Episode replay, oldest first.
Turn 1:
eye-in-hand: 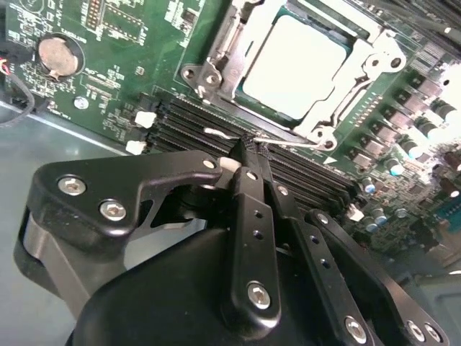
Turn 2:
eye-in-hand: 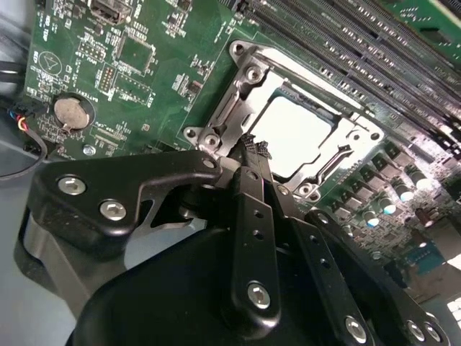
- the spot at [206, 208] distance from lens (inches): 4.4
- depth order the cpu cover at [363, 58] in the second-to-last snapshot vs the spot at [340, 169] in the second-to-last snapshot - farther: spot at [340, 169] in the second-to-last snapshot
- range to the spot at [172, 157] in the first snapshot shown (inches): 4.0
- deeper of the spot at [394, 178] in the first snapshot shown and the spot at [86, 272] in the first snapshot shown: spot at [394, 178] in the first snapshot shown
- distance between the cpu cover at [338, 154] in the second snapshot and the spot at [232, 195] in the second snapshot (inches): 3.6
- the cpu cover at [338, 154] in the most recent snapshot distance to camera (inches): 6.7
